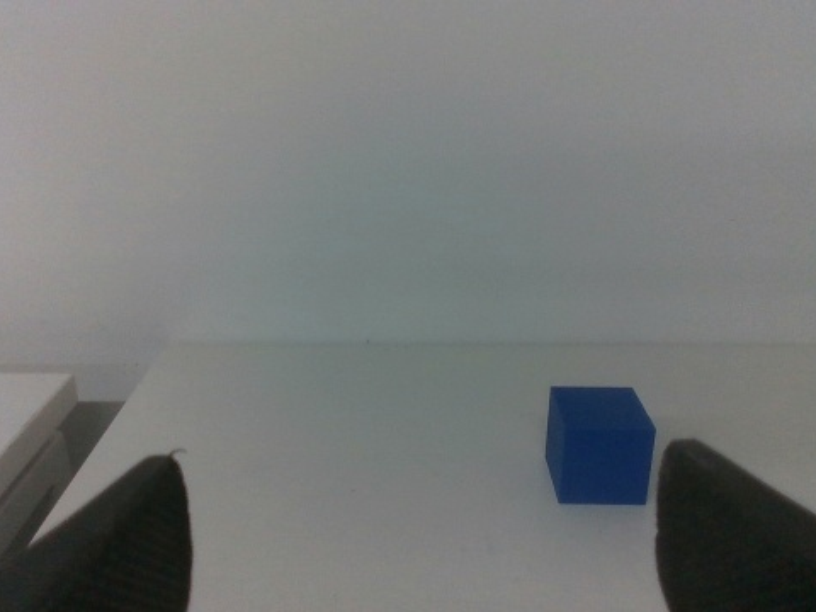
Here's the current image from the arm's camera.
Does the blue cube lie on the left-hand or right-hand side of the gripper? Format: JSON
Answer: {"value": "right"}
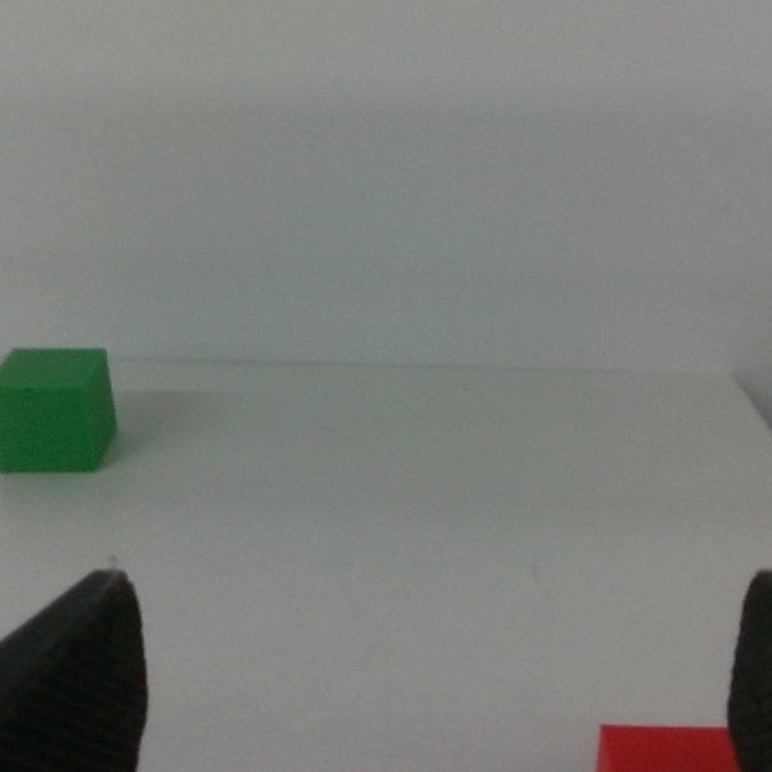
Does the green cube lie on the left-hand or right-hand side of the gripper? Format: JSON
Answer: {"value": "left"}
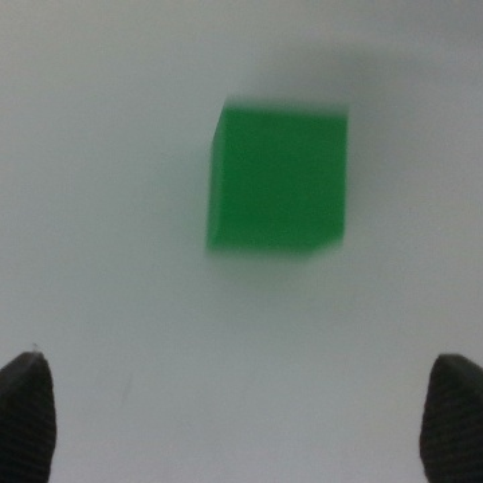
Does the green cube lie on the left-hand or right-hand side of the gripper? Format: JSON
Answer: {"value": "right"}
